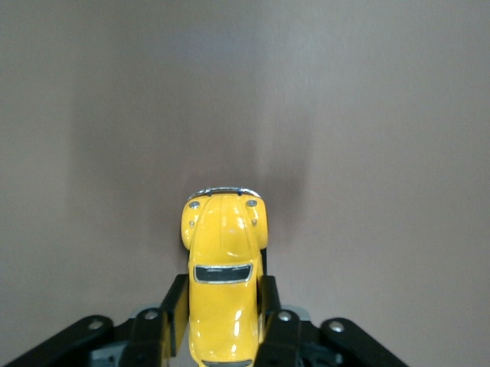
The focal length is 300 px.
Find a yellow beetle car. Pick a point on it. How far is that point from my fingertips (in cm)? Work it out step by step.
Where the fingertips would meet: at (227, 292), depth ≈ 16.4 cm
Yellow beetle car: at (223, 227), depth ≈ 14.9 cm
Ahead = object depth − fingertip depth = 14.9 − 16.4 = -1.5 cm
Right of the fingertips ≈ -0.1 cm
Down from the fingertips ≈ -3.8 cm
Distance = √(ahead² + right² + down²) = √((-1.5)² + (-0.1)² + (-3.8)²) = 4.1 cm
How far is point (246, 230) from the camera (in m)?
0.150
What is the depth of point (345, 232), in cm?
17.6
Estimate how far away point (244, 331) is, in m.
0.145
